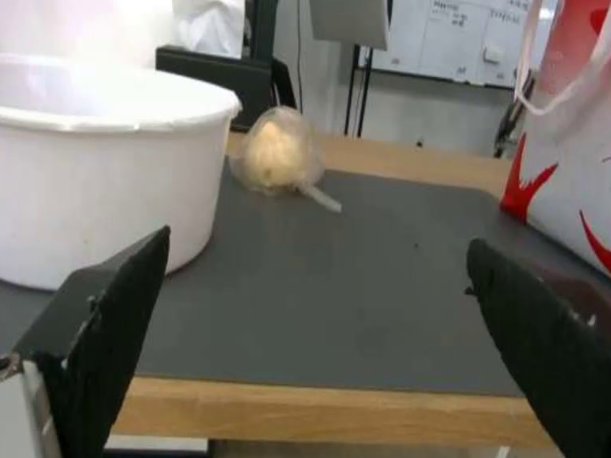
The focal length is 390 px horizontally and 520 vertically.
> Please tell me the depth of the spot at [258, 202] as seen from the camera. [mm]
450
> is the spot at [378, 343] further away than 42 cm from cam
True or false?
False.
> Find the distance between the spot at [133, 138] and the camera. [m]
0.235
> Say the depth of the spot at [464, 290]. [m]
0.359
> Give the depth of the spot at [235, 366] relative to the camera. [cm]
24.0
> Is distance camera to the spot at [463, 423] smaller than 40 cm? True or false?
True.
